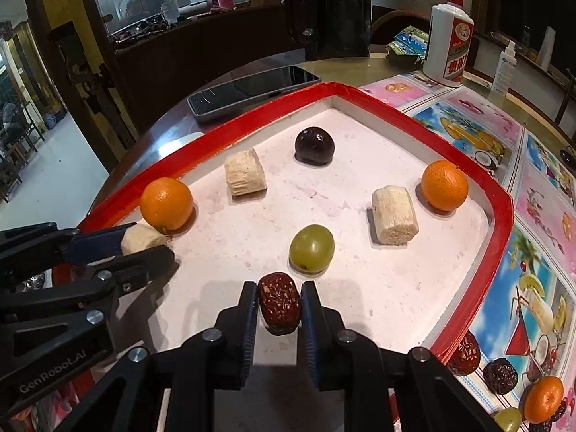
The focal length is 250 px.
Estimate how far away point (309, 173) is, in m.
0.177
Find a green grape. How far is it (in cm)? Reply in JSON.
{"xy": [312, 248], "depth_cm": 12.2}
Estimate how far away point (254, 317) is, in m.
0.099
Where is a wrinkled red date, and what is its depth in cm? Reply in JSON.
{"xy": [279, 299], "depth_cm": 11.0}
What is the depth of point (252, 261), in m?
0.142
